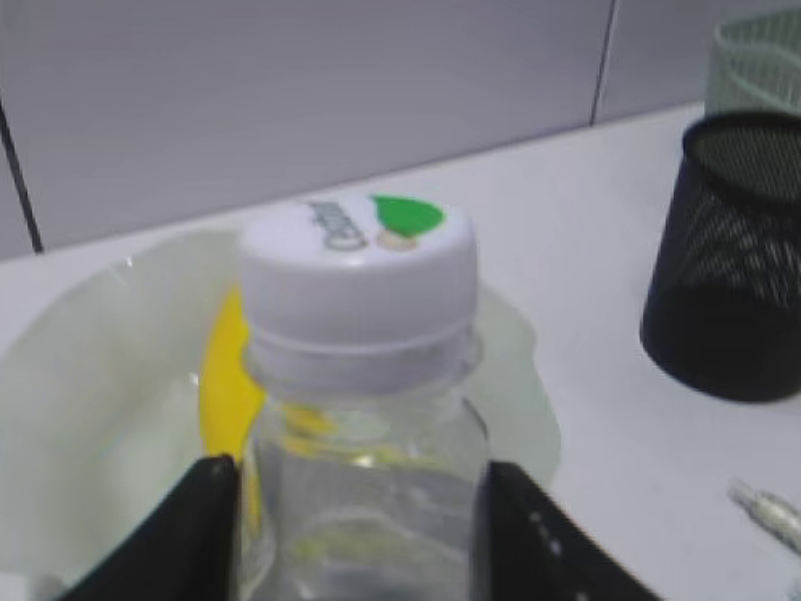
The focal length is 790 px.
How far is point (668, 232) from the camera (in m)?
0.356
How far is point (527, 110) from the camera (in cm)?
54.8
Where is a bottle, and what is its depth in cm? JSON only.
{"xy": [368, 447], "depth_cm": 10.2}
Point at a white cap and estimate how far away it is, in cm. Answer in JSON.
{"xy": [358, 284], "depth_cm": 9.6}
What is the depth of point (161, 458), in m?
0.325
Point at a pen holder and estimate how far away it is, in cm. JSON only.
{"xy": [755, 256], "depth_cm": 31.9}
